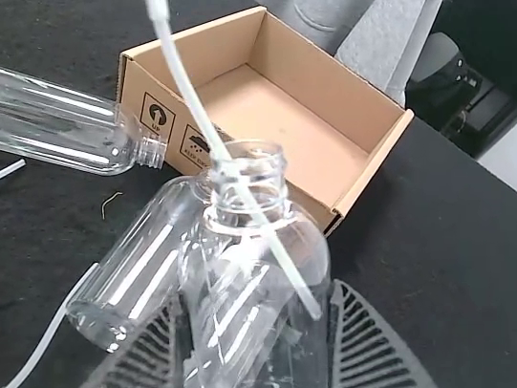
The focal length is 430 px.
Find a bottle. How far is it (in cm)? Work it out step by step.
Pixel: (32, 118)
Edges: (56, 163), (75, 90)
Size in pixels = sqrt((75 - 56)^2 + (163 - 90)^2) = 75 px
Physical size: about 4.1 cm
Depth = focal length * physical size / size in pixels = 430 * 4.1 / 75 = 23.5 cm
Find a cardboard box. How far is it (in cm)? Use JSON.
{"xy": [267, 85], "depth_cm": 37.1}
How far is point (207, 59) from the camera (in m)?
0.321
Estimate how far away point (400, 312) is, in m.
0.276
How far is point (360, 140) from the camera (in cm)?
36.8
